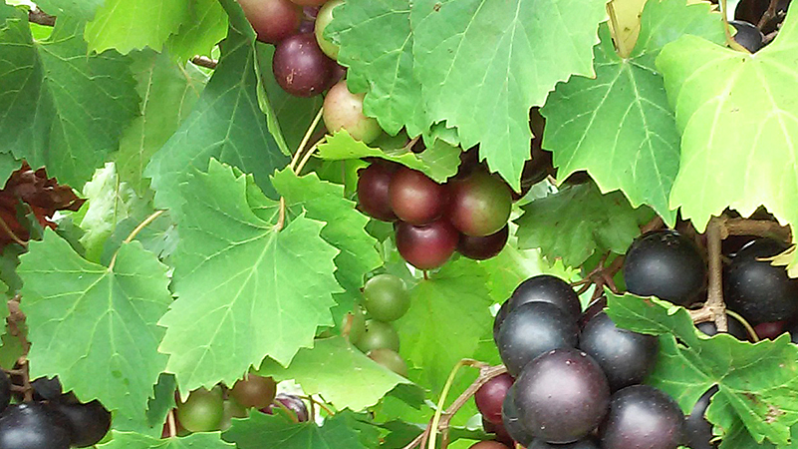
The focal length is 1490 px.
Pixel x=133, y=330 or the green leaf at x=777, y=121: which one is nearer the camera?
green leaf at x=777, y=121

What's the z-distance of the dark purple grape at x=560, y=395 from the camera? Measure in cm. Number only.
39.3

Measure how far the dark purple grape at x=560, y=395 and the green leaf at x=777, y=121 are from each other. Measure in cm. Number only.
9.2

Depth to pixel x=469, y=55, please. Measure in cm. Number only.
40.7

